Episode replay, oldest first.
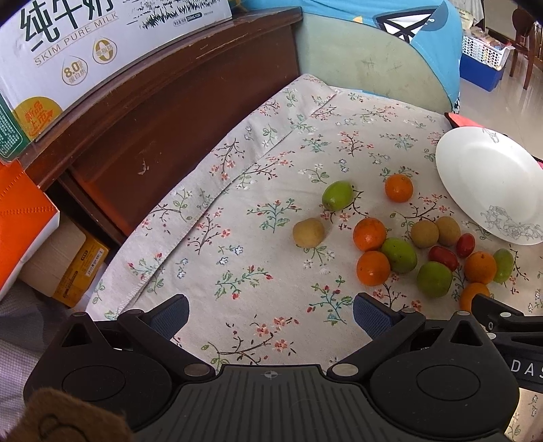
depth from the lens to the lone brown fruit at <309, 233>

227 millimeters

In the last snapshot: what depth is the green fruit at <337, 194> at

246 millimeters

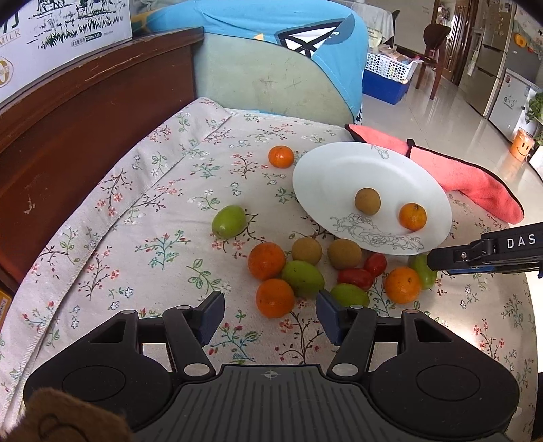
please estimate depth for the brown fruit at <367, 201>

252 millimeters

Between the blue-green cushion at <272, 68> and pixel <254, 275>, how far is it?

372 millimeters

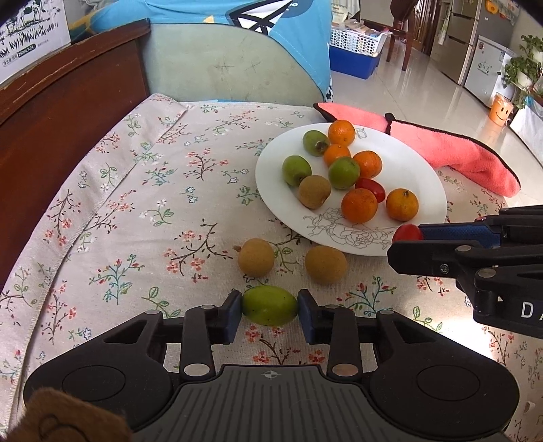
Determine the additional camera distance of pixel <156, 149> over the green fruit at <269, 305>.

167 millimeters

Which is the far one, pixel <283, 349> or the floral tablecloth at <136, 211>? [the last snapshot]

the floral tablecloth at <136, 211>

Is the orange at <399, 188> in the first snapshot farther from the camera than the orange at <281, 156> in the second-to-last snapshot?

no

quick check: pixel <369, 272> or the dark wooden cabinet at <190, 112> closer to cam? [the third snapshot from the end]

pixel <369, 272>

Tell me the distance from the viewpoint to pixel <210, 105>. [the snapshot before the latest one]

401 millimeters

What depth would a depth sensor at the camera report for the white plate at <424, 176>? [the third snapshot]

246 millimeters

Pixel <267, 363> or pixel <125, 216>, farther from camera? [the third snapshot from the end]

pixel <125, 216>

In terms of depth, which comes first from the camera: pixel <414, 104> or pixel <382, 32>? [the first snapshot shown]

pixel <382, 32>

